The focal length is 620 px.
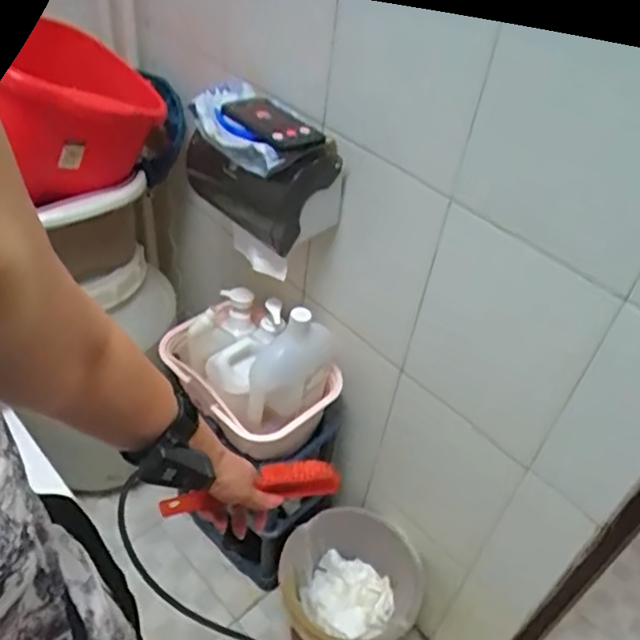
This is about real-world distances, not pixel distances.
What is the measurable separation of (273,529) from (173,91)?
0.836m

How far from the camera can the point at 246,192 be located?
2.865ft

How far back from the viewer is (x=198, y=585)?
4.421 ft

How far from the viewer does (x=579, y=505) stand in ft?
2.816

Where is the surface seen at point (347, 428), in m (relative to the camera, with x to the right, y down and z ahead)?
(0.050, 0.199, 1.138)

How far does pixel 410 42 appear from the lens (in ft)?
2.409

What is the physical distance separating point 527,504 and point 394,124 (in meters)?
0.582

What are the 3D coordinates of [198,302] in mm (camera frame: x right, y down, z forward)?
(-264, -37, 1340)

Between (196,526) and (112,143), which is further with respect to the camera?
(196,526)

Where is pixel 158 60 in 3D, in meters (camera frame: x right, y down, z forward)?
(-0.286, -0.458, 1.091)

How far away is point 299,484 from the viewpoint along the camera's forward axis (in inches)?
27.35

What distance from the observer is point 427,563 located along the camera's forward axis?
117.2 cm

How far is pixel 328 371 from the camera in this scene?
1053 mm

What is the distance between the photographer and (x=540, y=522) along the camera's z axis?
36.06 inches

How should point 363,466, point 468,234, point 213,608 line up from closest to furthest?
point 468,234 < point 363,466 < point 213,608

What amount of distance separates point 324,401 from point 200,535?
1.862 feet

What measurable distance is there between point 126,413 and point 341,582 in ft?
2.907

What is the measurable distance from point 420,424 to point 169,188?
74.3cm

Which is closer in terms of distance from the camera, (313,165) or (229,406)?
(313,165)

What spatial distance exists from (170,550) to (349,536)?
42.4 cm

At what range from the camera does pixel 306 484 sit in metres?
0.693

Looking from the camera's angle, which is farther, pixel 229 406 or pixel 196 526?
pixel 196 526

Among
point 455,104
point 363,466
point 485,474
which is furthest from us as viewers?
point 363,466
